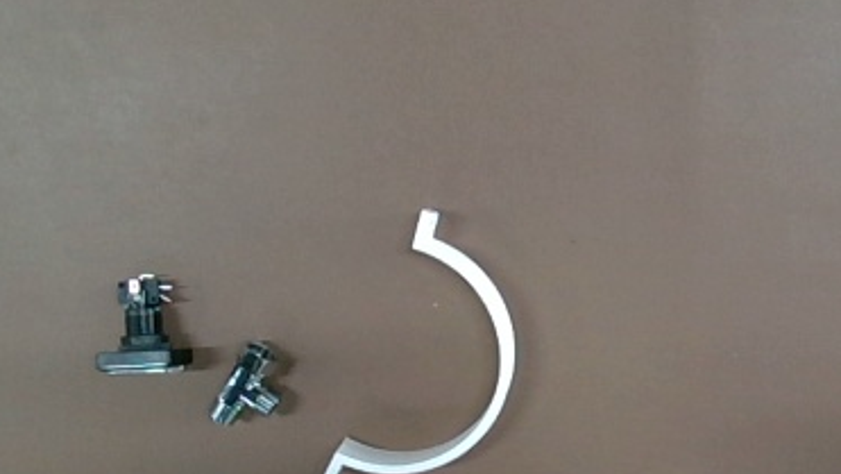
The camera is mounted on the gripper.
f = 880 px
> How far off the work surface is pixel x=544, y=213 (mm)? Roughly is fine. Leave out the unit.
0
